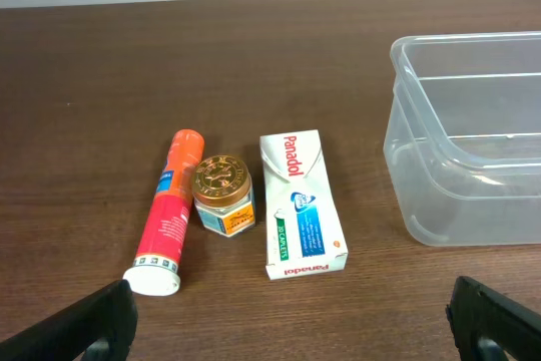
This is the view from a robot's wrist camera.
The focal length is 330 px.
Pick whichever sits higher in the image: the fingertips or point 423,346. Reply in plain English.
The fingertips are higher in the image.
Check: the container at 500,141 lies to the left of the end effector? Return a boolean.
False
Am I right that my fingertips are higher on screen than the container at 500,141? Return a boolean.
False.
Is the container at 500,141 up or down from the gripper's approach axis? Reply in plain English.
Move the gripper down.
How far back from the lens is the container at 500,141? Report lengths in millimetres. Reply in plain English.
Roughly 311 mm from the viewpoint.
